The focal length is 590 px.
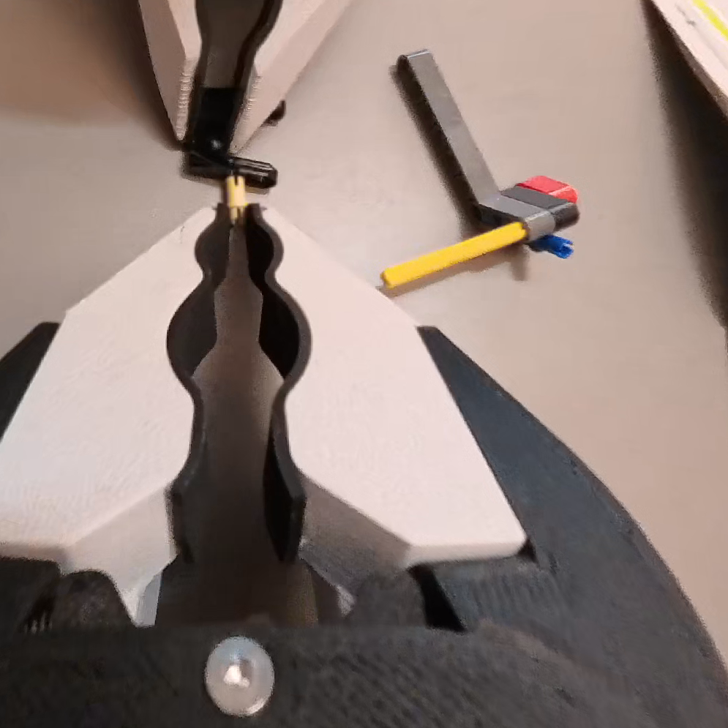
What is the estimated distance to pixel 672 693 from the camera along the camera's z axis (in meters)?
0.065

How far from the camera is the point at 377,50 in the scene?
17.0 cm

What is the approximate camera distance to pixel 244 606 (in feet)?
0.458

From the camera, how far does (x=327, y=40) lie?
164 mm

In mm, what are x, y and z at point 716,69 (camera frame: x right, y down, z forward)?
(104, -92, 195)

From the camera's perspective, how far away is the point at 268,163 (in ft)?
0.502

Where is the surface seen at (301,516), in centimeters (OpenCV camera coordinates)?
(-0.9, 1.8, 7.5)

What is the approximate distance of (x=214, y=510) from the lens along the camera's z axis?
0.139 metres

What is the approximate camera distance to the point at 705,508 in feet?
0.616

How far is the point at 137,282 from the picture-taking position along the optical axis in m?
0.097

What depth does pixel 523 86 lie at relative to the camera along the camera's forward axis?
187mm

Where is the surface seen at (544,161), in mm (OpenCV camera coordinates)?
(52, -62, 186)
